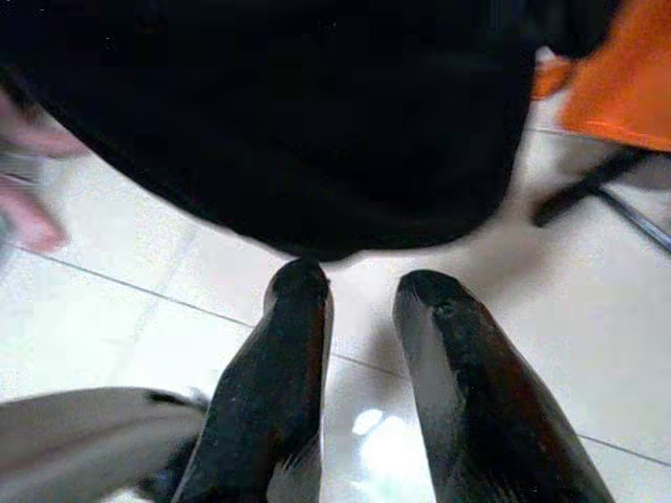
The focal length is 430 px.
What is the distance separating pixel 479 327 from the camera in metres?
0.07

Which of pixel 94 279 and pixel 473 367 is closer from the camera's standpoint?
pixel 473 367

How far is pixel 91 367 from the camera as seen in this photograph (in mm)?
839

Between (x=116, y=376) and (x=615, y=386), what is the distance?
0.86 metres

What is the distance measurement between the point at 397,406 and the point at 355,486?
5.31 inches

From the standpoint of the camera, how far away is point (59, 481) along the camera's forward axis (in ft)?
0.90

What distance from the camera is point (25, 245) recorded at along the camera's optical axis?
40.88 inches

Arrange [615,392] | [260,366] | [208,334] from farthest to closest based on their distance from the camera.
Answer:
1. [208,334]
2. [615,392]
3. [260,366]

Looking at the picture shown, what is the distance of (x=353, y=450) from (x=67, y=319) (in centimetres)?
66.2

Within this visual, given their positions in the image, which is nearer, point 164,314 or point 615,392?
point 615,392

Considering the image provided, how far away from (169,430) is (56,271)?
777mm

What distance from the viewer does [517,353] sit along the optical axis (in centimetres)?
6.7

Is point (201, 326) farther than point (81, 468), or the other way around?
point (201, 326)

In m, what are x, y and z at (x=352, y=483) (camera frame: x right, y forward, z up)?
(0.029, 0.649, -0.360)

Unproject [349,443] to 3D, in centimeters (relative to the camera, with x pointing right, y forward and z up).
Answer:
(2.5, 67.4, -31.1)

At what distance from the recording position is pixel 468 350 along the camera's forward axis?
6.5 centimetres

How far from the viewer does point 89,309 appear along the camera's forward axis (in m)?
0.90

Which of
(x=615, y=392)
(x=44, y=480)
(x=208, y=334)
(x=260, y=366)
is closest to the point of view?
(x=260, y=366)

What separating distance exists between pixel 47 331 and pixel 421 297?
104.1 cm

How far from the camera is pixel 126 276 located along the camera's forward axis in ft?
3.01

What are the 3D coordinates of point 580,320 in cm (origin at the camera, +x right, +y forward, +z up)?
(38.5, 65.7, -11.1)

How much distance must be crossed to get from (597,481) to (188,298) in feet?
2.86

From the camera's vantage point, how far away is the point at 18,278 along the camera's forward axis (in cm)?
98.5
